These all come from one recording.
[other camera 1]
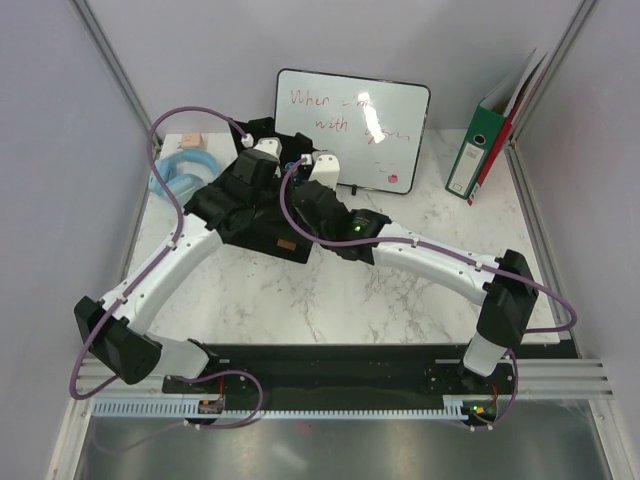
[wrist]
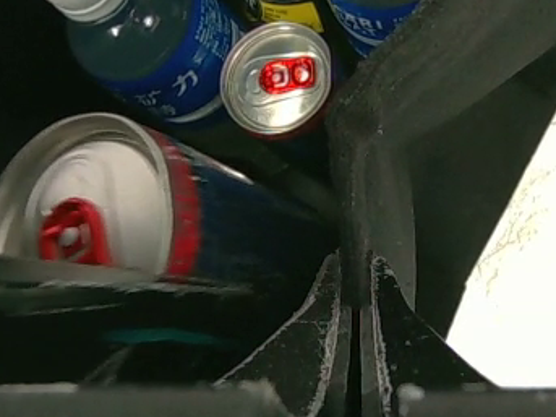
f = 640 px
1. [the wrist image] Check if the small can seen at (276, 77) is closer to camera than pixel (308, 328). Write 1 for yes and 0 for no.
0
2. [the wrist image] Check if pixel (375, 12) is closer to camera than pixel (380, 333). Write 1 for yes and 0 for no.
0
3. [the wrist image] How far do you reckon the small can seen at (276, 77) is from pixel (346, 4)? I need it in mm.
about 47 mm
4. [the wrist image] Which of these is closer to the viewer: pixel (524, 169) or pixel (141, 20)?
pixel (141, 20)
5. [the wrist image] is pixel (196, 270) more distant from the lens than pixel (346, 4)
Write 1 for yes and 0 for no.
0
